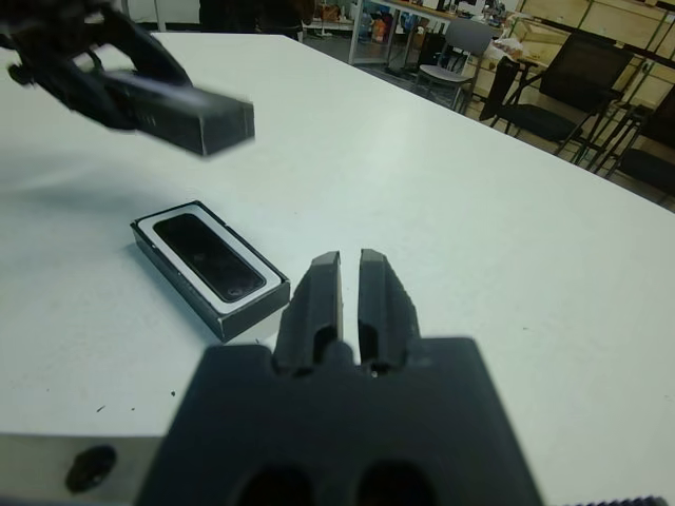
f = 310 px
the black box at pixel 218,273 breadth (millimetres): 52
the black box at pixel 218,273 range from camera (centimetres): 19.0
